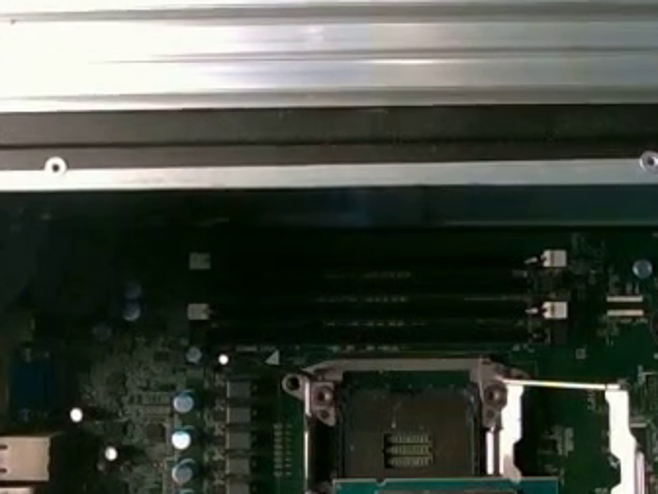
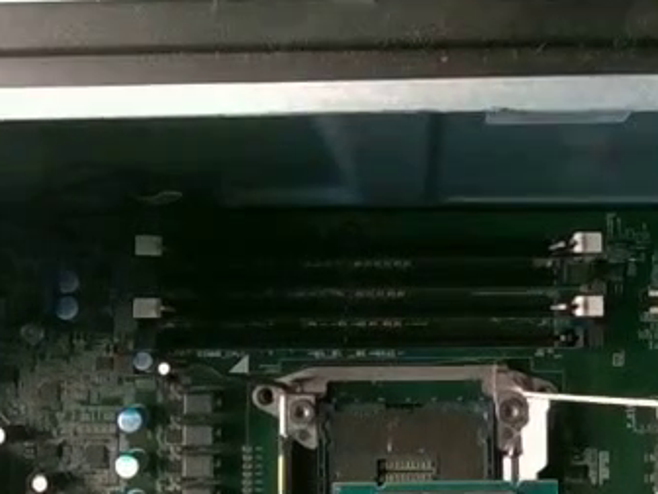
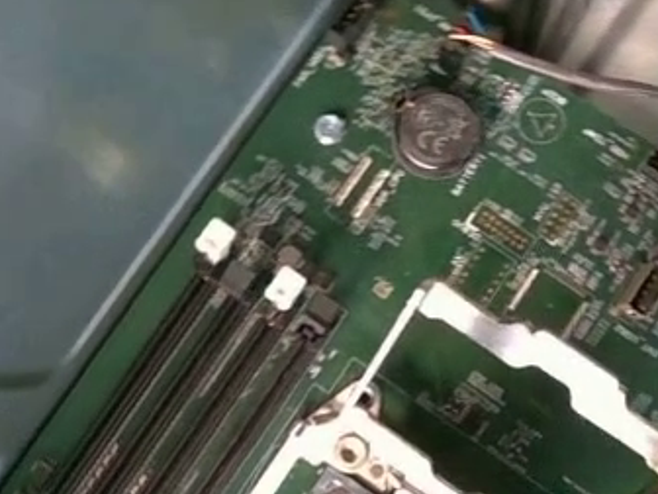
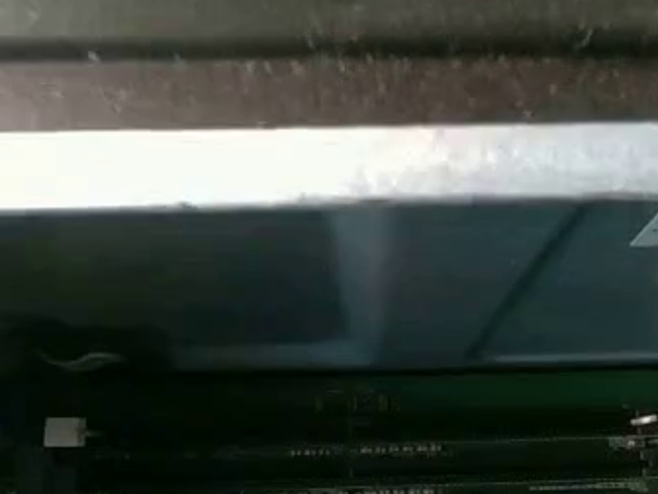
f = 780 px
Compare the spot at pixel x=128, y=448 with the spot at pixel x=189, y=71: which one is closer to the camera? It looks like the spot at pixel x=189, y=71 is nearer.
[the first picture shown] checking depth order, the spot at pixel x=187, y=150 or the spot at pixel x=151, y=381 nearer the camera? The spot at pixel x=187, y=150.
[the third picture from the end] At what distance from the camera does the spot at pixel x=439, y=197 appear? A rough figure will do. Roughly 25 cm.
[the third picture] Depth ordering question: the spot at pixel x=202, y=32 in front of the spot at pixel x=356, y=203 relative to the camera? Yes.
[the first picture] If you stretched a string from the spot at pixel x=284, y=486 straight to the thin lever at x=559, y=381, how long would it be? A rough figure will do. Best guess: 12 cm.
